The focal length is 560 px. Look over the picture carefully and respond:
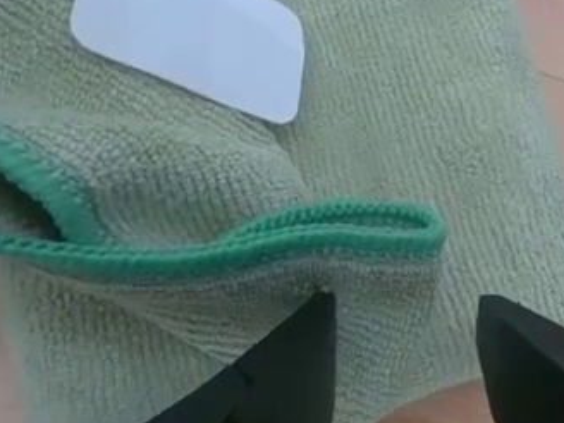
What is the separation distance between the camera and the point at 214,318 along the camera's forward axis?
119 millimetres

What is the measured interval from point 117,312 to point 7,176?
3.9cm

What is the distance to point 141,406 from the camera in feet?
0.423

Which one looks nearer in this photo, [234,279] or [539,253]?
[234,279]

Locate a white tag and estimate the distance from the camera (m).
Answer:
(188,23), 0.137 m

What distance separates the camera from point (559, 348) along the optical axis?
0.075 meters

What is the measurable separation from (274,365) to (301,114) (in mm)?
83

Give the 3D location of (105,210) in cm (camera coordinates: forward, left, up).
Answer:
(11.2, 3.3, 0.0)

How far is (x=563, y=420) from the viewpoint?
6.8 cm

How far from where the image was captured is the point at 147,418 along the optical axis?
0.129 meters

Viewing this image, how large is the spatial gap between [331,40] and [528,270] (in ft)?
0.260

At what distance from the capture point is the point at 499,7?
15.6 centimetres

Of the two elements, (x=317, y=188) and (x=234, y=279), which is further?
(x=317, y=188)

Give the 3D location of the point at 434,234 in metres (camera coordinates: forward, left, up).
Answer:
(0.118, -0.033, -0.005)

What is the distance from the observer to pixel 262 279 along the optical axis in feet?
0.371

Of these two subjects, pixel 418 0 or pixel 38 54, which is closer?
pixel 38 54

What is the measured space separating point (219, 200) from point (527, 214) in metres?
0.080

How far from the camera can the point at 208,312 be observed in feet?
0.385
